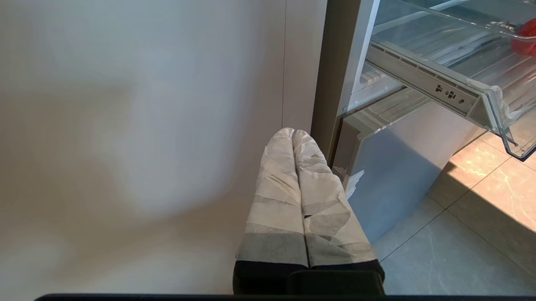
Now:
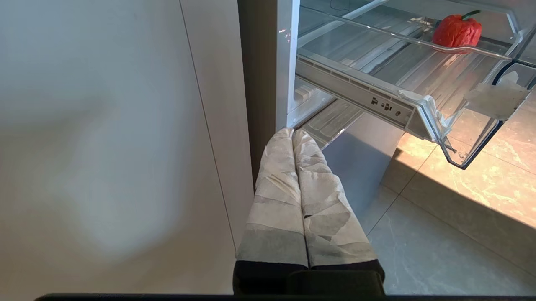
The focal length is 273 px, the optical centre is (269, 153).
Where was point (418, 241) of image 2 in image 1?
[460, 260]
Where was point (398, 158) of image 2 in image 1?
[449, 172]
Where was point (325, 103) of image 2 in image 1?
[388, 92]
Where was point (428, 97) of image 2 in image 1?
[495, 87]
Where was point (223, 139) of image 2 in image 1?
[294, 104]
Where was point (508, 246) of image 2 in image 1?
out of view
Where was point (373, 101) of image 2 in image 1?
[438, 88]
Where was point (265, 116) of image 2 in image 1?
[332, 92]
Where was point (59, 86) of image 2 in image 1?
[197, 30]
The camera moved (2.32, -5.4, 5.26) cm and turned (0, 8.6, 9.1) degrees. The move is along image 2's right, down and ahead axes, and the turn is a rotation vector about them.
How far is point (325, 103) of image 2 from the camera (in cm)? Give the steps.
In image 1: (388, 92)
Lens distortion: small
With the camera's turn undone = (388, 92) rotated by (0, -8.6, -9.1) degrees = (332, 81)
Parallax in y = 81 - 103 = -22 px
Pixels from centre = 81 - 153 = -72 px
Depth = (focal length * move down - pixels from centre * move ahead) / parallax = (273 * (-5.4) - (-72) * 5.26) / (-22) = (-1474.2 - (-378.72)) / (-22) = -1095.48 / (-22) = 49.8 cm
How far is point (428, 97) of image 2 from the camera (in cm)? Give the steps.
In image 1: (495, 87)
Lens distortion: small
With the camera's turn undone = (495, 87) rotated by (0, -8.6, -9.1) degrees = (422, 65)
Parallax in y = 65 - 97 = -32 px
Pixels from centre = 65 - 153 = -88 px
Depth = (focal length * move down - pixels from centre * move ahead) / parallax = (273 * (-5.4) - (-88) * 5.26) / (-32) = (-1474.2 - (-462.88)) / (-32) = -1011.32 / (-32) = 31.6 cm
